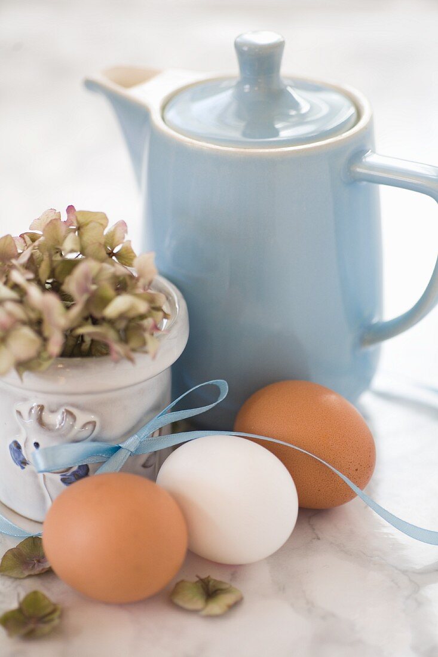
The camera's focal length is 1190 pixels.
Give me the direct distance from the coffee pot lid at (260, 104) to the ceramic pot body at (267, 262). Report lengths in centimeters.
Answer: 6.8 centimeters
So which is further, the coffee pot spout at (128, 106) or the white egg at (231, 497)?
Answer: the coffee pot spout
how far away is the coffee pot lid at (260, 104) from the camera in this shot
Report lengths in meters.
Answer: 0.497 meters
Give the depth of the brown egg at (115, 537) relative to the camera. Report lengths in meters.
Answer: 0.417 meters
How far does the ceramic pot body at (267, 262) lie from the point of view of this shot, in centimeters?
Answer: 48.5 centimeters
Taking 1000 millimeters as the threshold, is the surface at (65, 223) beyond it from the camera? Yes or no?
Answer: no
